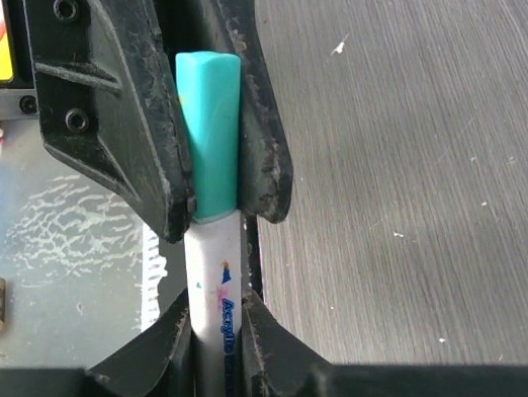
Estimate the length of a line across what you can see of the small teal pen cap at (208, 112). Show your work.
Actual size ≈ 3.2 cm
Edges: (208, 52), (208, 220)
Size in pixels = 220 - 52 = 168 px
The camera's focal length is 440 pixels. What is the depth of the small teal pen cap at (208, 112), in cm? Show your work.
Distance = focal length · actual size / size in pixels = 440 · 3.2 / 168 = 8.4 cm
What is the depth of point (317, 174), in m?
0.37
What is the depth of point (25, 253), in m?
0.59
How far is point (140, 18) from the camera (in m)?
0.09
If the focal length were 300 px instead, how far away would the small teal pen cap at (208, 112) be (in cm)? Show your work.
Distance = focal length · actual size / size in pixels = 300 · 3.2 / 168 = 5.7 cm
